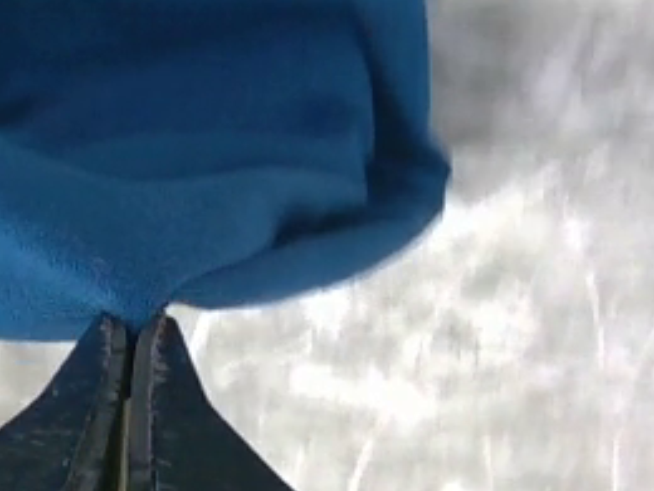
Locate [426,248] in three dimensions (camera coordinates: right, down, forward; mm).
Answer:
(32, 1, 343)

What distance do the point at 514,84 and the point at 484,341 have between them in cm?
9.3

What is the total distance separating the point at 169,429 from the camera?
97 millimetres

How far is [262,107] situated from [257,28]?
25 mm

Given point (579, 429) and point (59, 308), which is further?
point (579, 429)

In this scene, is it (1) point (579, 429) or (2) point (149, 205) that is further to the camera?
(1) point (579, 429)

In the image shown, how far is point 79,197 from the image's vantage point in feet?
0.57

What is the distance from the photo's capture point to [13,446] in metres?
0.09

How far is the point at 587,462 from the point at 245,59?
0.614ft

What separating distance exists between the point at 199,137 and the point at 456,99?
3.18 inches

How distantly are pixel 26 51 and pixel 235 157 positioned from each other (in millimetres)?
88

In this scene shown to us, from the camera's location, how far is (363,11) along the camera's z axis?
0.30 metres

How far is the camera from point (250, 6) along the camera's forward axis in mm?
303

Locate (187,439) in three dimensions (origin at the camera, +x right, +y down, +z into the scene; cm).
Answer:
(-1.4, 1.9, 9.5)

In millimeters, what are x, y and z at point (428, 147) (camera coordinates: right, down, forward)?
(30, -30, 311)

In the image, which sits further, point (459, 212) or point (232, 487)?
point (459, 212)

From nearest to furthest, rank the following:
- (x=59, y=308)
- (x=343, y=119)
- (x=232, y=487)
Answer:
(x=232, y=487) → (x=59, y=308) → (x=343, y=119)

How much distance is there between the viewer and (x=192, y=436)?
0.10 meters

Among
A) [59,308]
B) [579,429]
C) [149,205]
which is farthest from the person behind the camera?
[579,429]

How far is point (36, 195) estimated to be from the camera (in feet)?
0.56

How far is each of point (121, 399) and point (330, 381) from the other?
10.61 inches

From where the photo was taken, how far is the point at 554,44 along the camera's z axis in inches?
11.95

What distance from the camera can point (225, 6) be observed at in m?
0.30
